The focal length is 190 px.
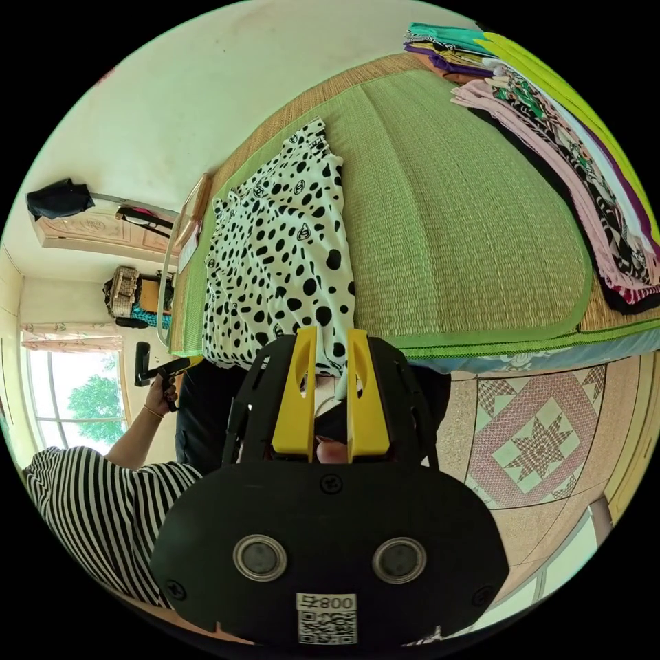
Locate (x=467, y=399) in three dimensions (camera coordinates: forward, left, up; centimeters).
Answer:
(53.2, -45.9, -21.6)

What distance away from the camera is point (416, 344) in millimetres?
180

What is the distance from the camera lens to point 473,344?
152mm

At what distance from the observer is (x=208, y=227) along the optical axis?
0.584 m

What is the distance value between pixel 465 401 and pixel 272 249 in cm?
70.9

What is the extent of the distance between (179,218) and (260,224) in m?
0.944

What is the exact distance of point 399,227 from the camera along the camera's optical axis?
0.196m

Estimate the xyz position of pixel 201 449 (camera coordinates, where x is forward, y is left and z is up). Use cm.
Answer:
(32.1, 28.4, -24.9)

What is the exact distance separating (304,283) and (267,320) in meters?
0.093

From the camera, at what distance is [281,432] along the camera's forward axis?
0.207ft

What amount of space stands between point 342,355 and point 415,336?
8.7 centimetres

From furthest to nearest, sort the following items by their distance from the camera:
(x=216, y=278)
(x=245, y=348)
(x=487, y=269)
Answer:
(x=216, y=278)
(x=245, y=348)
(x=487, y=269)

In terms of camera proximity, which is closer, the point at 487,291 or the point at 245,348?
the point at 487,291

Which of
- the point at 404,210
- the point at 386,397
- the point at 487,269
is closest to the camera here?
the point at 386,397

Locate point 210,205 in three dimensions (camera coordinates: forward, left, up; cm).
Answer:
(61.3, 51.3, 55.1)

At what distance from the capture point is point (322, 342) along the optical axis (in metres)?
0.234

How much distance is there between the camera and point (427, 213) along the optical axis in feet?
0.578

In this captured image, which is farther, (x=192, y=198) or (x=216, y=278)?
(x=192, y=198)

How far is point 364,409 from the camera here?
7.2cm

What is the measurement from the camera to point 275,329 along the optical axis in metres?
0.279

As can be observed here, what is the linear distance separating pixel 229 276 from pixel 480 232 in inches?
19.29

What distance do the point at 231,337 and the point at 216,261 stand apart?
29.1 cm

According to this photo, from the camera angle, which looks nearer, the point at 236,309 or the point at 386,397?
the point at 386,397
